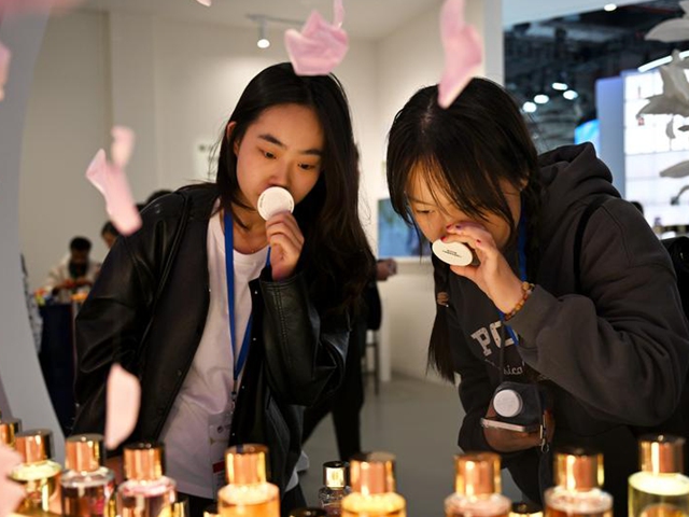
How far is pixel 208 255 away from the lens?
98 cm

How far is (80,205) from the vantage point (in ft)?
19.1

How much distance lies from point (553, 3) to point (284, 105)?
471 centimetres

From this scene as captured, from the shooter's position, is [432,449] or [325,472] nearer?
[325,472]

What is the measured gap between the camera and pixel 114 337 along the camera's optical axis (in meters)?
0.94

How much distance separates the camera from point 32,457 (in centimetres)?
55

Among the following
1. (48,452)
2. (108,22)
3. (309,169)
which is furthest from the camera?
(108,22)

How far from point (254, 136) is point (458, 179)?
28 cm

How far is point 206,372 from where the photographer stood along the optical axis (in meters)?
0.97

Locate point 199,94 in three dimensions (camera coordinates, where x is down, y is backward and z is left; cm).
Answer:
(-90, -393, 79)

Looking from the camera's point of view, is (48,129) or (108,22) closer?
(108,22)

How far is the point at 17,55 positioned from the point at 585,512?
133 centimetres

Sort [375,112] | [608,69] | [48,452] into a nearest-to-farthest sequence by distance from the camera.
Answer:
[48,452], [375,112], [608,69]

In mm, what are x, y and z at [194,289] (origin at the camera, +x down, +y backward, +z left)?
(41, -957, 200)

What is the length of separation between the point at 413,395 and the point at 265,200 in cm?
131

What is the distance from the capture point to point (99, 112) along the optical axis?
5795 millimetres

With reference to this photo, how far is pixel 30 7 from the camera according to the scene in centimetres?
135

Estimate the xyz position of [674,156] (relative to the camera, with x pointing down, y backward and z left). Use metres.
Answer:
(-0.22, -1.61, -0.72)

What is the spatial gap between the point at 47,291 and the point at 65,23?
2.20 metres

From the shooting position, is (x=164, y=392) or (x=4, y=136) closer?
(x=164, y=392)

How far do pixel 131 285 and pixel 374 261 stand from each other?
13.3 inches

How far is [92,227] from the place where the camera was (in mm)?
5788

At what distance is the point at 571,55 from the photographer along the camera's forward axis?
646cm
